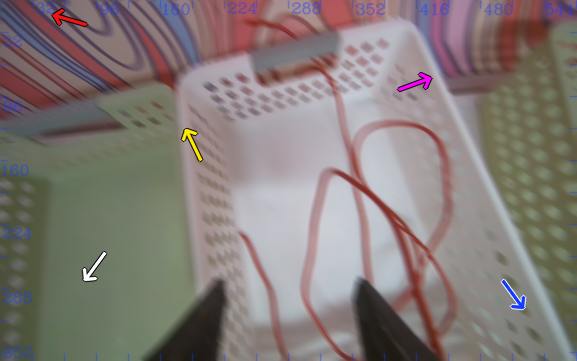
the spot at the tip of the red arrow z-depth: 173 millimeters.
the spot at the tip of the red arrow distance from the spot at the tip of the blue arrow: 418 millimeters.
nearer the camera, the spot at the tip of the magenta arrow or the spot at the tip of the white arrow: The spot at the tip of the magenta arrow.
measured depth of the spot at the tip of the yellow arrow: 158 millimeters.
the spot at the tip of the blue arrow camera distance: 134 millimeters.
